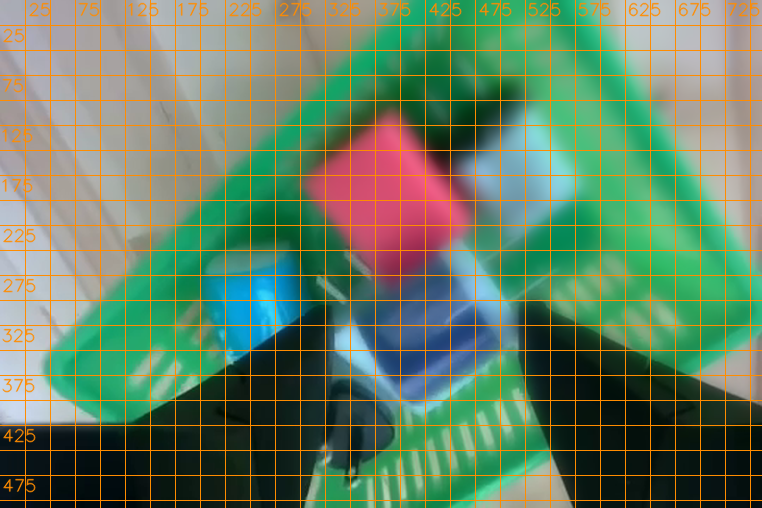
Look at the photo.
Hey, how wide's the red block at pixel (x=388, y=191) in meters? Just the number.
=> 0.030
